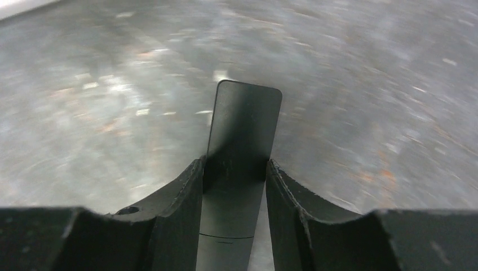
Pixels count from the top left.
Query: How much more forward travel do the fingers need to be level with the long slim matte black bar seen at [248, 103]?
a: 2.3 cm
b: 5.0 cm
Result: a
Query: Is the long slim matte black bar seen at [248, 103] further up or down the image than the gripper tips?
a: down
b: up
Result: b
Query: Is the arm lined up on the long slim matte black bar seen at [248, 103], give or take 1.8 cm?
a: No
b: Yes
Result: a
